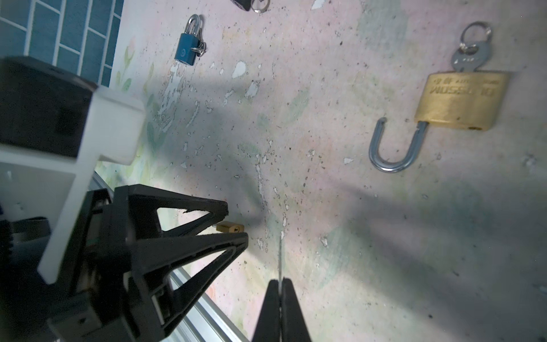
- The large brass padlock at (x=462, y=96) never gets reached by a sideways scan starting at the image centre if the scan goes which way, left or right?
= left
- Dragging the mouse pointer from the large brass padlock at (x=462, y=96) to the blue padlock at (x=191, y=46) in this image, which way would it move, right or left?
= left
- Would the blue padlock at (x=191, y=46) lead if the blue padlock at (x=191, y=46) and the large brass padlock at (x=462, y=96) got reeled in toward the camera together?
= no
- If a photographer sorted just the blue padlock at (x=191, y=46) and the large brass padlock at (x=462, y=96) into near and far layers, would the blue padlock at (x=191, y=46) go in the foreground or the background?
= the background
